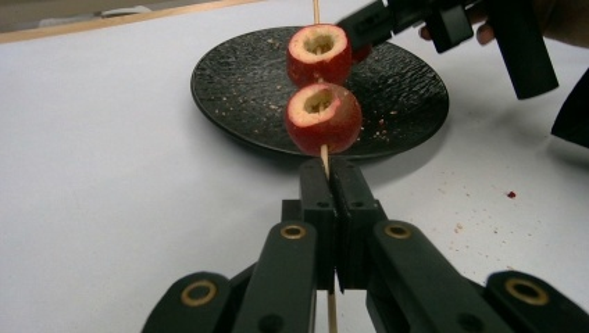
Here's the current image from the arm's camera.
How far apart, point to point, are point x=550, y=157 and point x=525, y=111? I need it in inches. 2.5 in
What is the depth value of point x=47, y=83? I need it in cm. 26.3 cm
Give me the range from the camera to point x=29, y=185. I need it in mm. 181 mm
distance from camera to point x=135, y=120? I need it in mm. 232 mm
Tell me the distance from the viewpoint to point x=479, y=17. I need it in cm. 23.2 cm
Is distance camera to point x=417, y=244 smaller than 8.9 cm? yes
